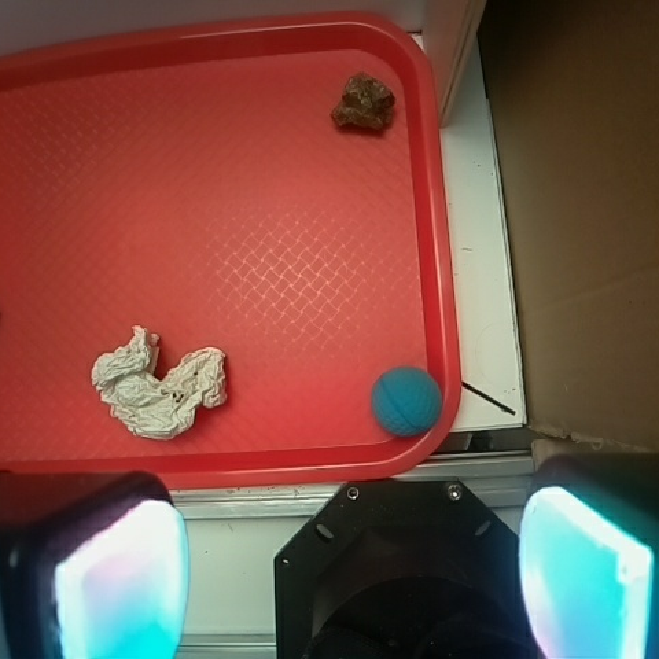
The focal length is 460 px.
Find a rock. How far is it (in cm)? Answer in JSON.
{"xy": [364, 102], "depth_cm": 29.0}
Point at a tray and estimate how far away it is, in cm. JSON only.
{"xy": [424, 246], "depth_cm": 29.1}
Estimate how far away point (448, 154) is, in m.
0.305
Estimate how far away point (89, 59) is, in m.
0.305
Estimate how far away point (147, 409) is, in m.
0.279
